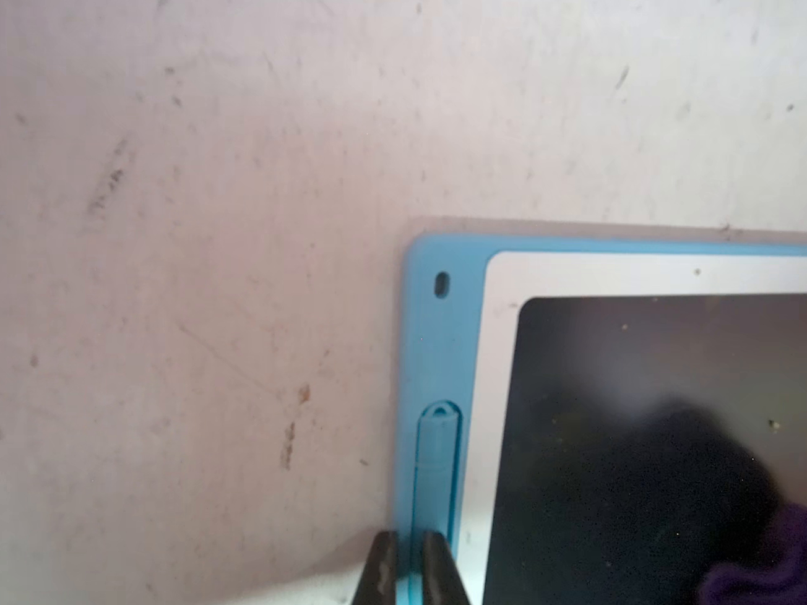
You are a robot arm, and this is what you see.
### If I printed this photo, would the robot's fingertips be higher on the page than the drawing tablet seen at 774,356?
No.

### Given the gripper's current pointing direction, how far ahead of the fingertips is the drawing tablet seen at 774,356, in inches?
About 1.1 inches.

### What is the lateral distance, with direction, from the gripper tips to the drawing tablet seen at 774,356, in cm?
That's 9.4 centimeters right.

